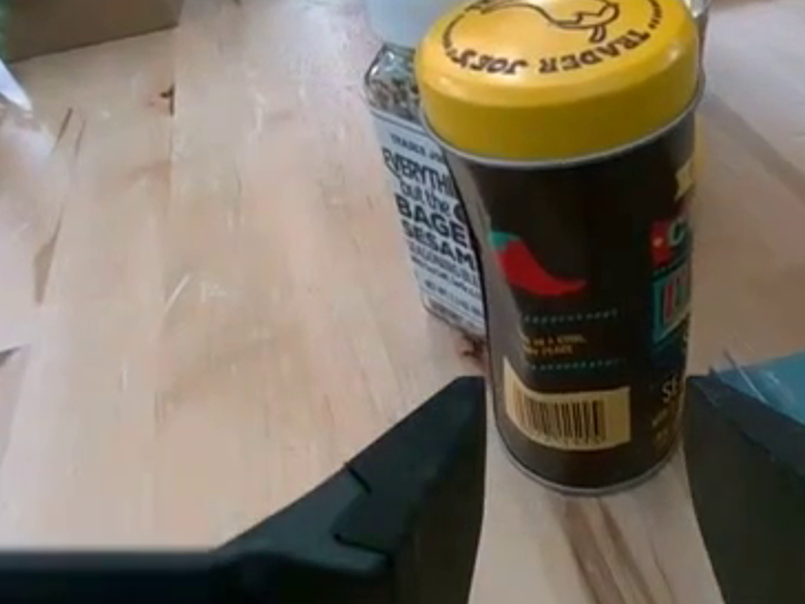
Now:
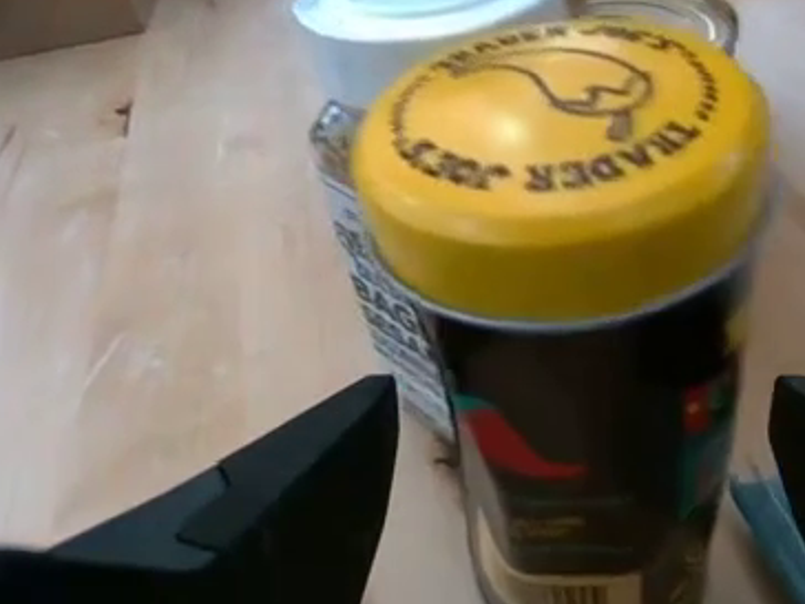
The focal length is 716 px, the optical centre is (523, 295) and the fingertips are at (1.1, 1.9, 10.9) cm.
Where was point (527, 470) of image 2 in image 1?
[541, 289]
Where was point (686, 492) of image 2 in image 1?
[658, 318]
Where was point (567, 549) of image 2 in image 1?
[572, 363]
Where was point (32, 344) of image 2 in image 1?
[114, 281]
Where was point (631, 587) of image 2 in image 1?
[621, 402]
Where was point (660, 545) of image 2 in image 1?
[642, 367]
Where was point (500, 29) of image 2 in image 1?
out of view
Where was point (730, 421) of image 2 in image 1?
[686, 264]
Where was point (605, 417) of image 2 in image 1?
[596, 239]
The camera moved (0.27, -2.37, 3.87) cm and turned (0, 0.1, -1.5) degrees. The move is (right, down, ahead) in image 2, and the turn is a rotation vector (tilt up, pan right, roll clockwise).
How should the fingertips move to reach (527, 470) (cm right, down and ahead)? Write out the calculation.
Match in image 1: (541, 289)
Lens distortion: small
Corrected for the turn = (541, 289) rotated by (0, -0.1, 1.5) degrees = (540, 289)
Disparity in y = 289 - 470 = -181 px
Pixels from centre = 289 - 295 = -6 px
Depth = (focal length * move down - pixels from centre * move ahead) / disparity = (716 * (-2.37) - (-6) * 3.87) / (-181) = (-1696.92 - (-23.22)) / (-181) = -1673.7 / (-181) = 9.2 cm
Right of the camera = (x - centre x) * depth / focal length = (527 - 523) * 9.2 / 716 = 0.1 cm
Down from the camera = (y - centre y) * depth / focal length = (470 - 295) * 9.2 / 716 = 2.2 cm
Offset = (right, down, depth) - fingertips = (0.1, 2.2, 9.2) - (1.1, 1.9, 10.9) = (-1.0, 0.3, -1.7) cm
If I closed now, would that point be between the fingertips? yes
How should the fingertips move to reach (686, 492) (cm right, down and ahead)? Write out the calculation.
Match in image 1: (658, 318)
Lens distortion: small
Corrected for the turn = (658, 318) rotated by (0, -0.1, 1.5) degrees = (656, 322)
Disparity in y = 322 - 492 = -170 px
Pixels from centre = 322 - 295 = 27 px
Depth = (focal length * move down - pixels from centre * move ahead) / disparity = (716 * (-2.37) - 27 * 3.87) / (-170) = (-1696.92 - 104.49) / (-170) = -1801.41 / (-170) = 10.6 cm
Right of the camera = (x - centre x) * depth / focal length = (686 - 523) * 10.6 / 716 = 2.4 cm
Down from the camera = (y - centre y) * depth / focal length = (492 - 295) * 10.6 / 716 = 2.9 cm
Offset = (right, down, depth) - fingertips = (2.4, 2.9, 10.6) - (1.1, 1.9, 10.9) = (1.3, 1.0, -0.3) cm
If I closed now, would that point be between the fingertips? yes
